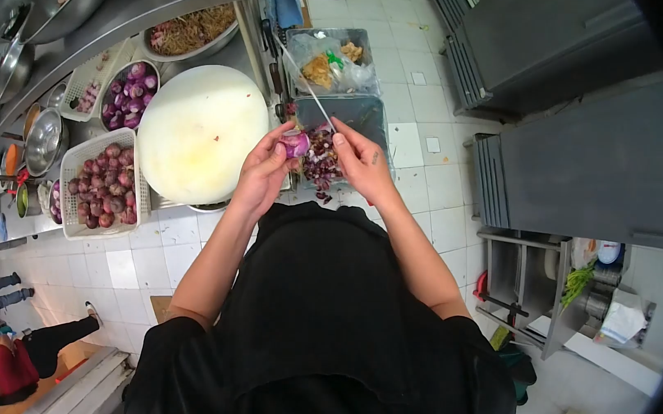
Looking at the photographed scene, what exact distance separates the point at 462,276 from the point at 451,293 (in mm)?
1440

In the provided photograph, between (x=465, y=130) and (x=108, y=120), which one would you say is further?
(x=465, y=130)

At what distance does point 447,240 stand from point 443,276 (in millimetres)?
1297

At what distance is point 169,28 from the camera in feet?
1.572

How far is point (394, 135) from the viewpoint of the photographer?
149.5 cm

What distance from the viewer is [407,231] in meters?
0.400

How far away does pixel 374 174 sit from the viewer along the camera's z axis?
1.257 feet

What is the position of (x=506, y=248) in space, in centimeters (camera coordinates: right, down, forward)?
(130.5, 29.4, 153.6)

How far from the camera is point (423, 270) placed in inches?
15.46

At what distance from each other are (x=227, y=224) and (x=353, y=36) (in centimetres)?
95.3

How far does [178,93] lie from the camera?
0.512m

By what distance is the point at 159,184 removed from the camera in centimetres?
51.9

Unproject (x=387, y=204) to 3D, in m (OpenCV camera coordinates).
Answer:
(0.088, -0.005, 0.391)

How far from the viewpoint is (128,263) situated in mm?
1281

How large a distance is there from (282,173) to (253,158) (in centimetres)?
6.2

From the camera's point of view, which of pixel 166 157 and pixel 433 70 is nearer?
pixel 166 157

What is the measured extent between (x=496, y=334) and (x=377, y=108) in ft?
6.748

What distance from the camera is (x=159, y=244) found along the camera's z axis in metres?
1.339

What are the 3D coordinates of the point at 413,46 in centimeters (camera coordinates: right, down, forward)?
(61.7, -115.1, 149.3)

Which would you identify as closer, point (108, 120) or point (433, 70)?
point (108, 120)

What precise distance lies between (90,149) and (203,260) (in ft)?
1.937
